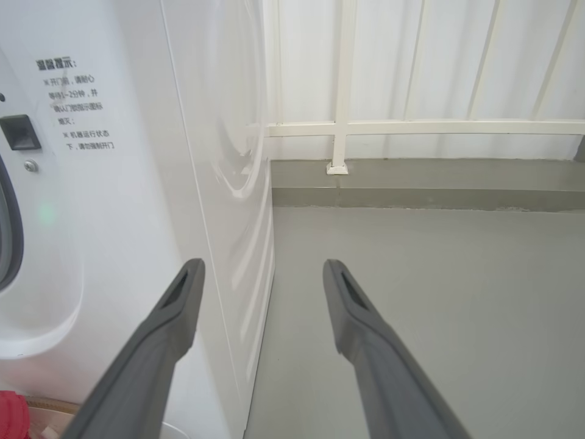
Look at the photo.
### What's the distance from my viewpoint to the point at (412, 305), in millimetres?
704

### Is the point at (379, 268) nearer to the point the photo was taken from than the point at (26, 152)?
no

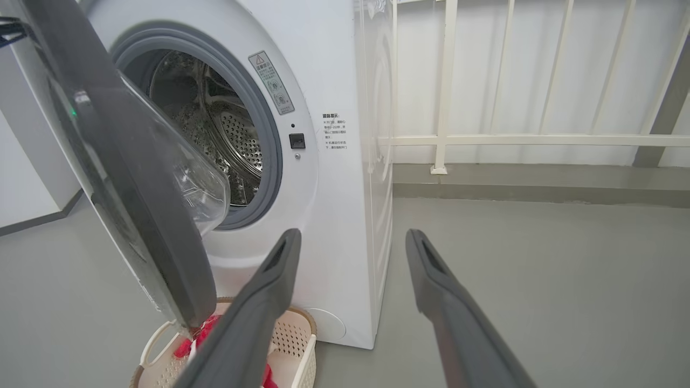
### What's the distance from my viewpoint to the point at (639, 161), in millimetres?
1168

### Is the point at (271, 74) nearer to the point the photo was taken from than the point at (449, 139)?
yes

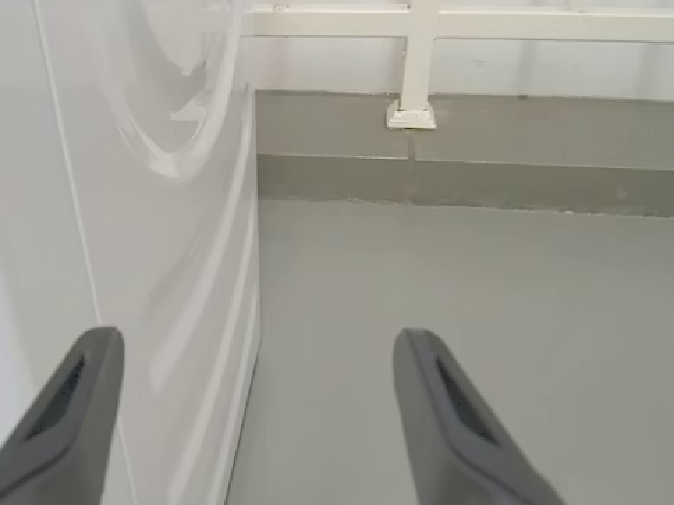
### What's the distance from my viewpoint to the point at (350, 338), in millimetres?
809

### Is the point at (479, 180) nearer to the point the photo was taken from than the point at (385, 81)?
yes

